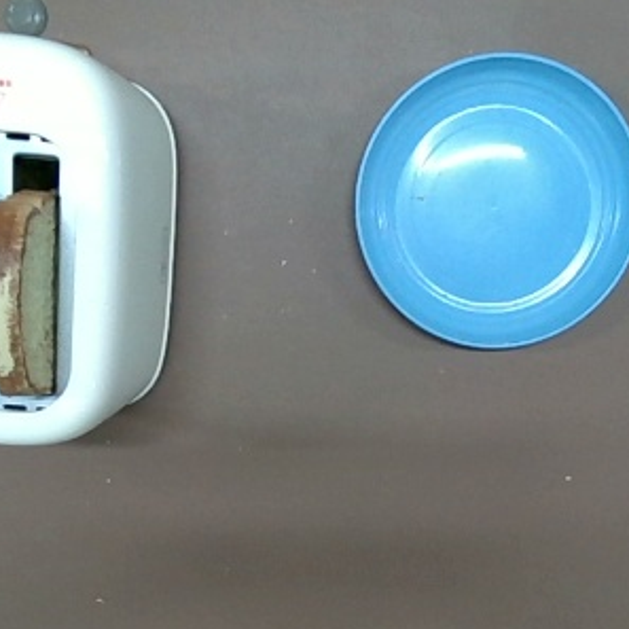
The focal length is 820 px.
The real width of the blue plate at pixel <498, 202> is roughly eight inches.
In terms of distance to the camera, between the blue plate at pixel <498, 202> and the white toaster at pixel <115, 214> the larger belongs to the blue plate.
